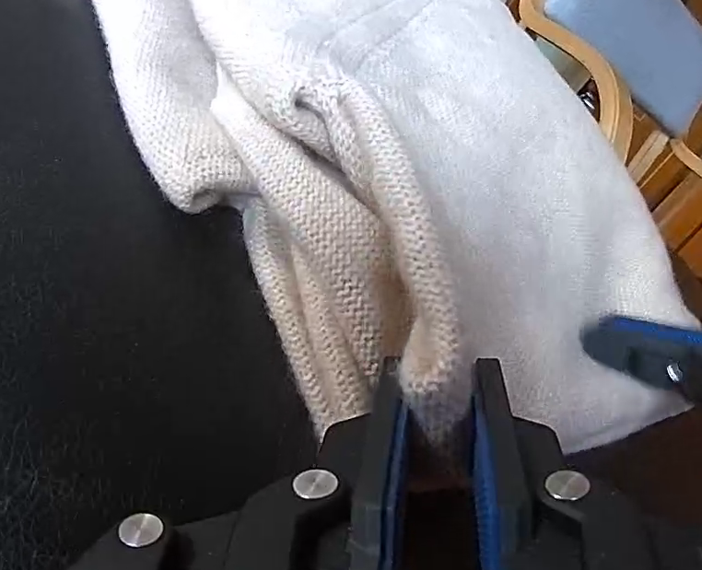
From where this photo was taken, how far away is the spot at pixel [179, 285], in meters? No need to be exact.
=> 0.14 m.
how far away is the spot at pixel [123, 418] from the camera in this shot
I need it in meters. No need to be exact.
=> 0.11 m.
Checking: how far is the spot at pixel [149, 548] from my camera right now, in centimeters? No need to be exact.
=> 7 cm.
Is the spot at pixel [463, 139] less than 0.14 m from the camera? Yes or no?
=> No.
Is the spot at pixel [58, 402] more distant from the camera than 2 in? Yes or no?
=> Yes.
